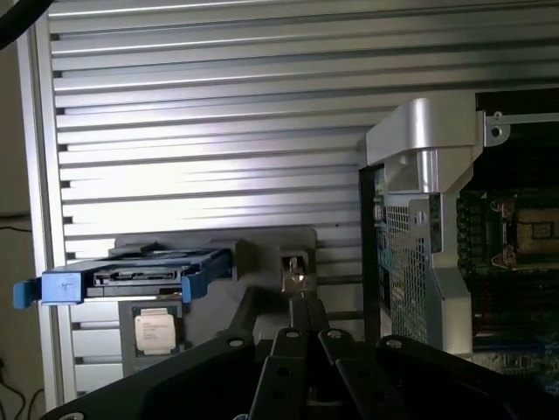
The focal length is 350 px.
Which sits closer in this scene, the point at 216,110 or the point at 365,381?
the point at 365,381

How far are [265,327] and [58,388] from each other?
0.835 feet

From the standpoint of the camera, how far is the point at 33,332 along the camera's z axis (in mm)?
1367

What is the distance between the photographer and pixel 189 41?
1.207 ft

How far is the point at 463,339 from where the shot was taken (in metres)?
0.198

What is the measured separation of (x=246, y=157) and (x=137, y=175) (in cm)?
12.3

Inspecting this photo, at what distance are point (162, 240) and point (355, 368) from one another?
1.063ft

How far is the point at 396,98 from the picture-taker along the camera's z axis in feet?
1.184

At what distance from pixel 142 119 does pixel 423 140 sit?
29.9 centimetres

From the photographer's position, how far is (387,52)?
35.9 centimetres

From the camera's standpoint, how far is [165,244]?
1.226 ft

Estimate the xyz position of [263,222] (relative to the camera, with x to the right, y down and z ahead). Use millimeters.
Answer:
(-17, 9, 374)

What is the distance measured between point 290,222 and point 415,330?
16.8 centimetres

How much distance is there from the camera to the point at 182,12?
1.203 ft

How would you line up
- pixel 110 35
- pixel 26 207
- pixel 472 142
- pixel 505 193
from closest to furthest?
pixel 472 142 < pixel 505 193 < pixel 110 35 < pixel 26 207

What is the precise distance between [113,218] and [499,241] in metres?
0.408

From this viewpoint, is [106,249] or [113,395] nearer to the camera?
[113,395]

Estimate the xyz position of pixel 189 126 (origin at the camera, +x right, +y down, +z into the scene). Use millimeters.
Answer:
(-97, -95, 373)

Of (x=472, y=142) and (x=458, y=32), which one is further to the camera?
(x=458, y=32)

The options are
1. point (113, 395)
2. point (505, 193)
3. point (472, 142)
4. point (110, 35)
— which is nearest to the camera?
point (113, 395)

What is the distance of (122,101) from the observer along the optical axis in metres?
0.375

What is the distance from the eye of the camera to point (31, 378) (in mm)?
1375

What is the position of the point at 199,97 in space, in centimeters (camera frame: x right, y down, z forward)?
(-8.6, -12.6, 37.1)
